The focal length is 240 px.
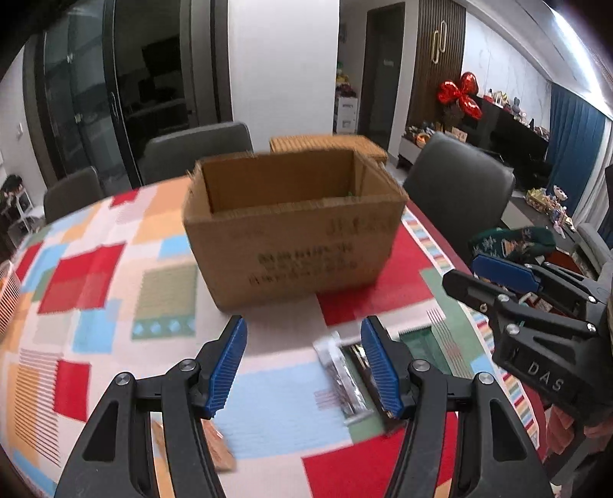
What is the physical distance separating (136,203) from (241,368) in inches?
20.79

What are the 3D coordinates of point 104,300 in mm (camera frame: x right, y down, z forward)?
(-341, 68, 292)

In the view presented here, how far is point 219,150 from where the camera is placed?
0.648m

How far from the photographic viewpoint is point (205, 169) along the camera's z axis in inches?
11.37

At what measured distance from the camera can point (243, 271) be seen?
24.9 cm

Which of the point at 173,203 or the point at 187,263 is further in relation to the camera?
the point at 173,203

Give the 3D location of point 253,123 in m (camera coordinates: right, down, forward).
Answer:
(-0.284, -0.784, 1.157)

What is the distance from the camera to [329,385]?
0.772 feet

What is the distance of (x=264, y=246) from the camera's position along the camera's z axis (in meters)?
0.229

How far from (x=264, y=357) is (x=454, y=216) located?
0.702 meters

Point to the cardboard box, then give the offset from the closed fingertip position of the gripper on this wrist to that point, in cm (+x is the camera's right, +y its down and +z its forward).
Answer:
[295,234], offset (-0.8, -6.0, 9.6)

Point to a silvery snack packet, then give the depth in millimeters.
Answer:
(341,377), 227 millimeters

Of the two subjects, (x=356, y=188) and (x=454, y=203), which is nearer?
(x=356, y=188)

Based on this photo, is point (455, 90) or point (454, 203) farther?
point (455, 90)

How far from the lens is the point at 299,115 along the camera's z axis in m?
1.186

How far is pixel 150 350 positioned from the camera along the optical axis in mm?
247

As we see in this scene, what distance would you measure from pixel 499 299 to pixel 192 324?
0.319m

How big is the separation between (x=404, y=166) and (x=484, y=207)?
2.077 meters

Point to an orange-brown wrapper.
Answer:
(220, 448)

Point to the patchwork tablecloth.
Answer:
(96, 276)

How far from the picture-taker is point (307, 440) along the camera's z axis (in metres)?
0.191
